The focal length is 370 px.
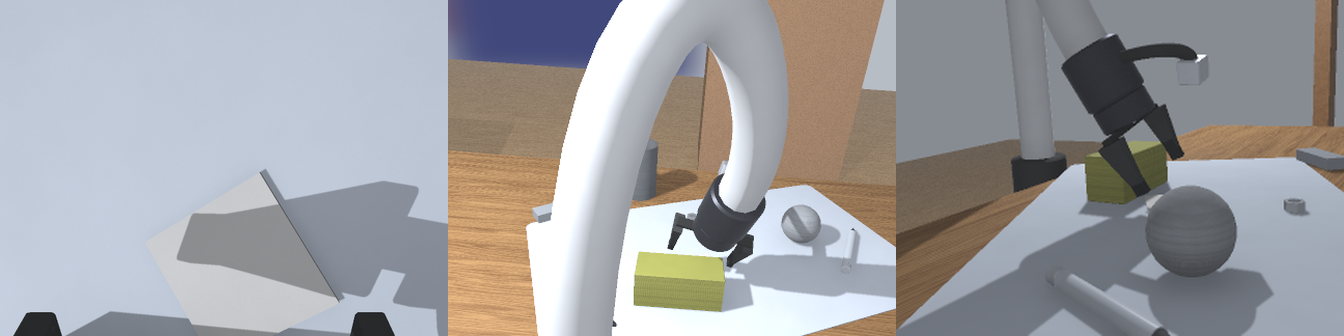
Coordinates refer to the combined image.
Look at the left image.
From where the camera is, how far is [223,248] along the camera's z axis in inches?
5.44

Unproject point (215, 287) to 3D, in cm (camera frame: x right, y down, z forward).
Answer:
(-0.3, 4.5, 14.0)

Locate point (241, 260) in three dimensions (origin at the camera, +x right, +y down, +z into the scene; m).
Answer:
(0.006, 0.034, 0.137)

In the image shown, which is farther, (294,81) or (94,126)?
(94,126)

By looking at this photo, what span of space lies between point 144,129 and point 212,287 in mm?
66

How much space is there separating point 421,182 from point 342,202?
0.086 ft

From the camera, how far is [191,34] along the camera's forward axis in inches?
5.47

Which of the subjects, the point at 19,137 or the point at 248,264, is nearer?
the point at 248,264

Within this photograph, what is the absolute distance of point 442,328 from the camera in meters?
0.124

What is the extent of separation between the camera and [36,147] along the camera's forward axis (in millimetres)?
159

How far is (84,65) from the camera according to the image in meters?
0.150

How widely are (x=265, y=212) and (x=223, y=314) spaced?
0.042 m

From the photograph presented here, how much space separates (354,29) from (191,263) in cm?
10.2

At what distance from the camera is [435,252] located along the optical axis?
0.123 m

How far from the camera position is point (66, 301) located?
159mm

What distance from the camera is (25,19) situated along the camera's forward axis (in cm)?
15.6
